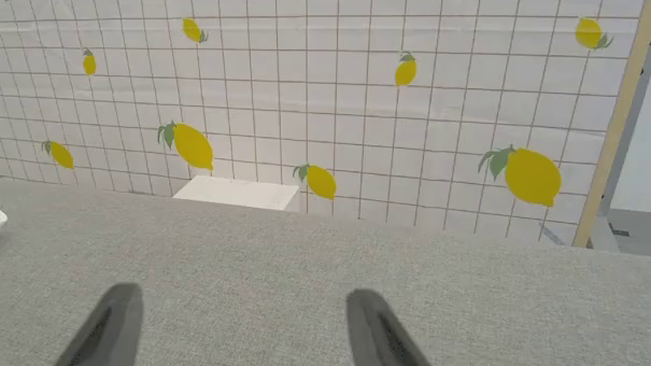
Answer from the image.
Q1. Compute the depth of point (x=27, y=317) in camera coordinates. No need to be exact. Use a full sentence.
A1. The camera sees point (x=27, y=317) at a depth of 30 cm.

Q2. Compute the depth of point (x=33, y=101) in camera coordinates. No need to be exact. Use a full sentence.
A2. The camera sees point (x=33, y=101) at a depth of 108 cm.

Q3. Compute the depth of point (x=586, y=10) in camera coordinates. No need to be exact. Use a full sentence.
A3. The camera sees point (x=586, y=10) at a depth of 79 cm.

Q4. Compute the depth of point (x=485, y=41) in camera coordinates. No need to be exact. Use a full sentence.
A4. The camera sees point (x=485, y=41) at a depth of 84 cm.

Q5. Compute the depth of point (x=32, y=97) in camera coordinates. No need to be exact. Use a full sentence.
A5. The camera sees point (x=32, y=97) at a depth of 108 cm.

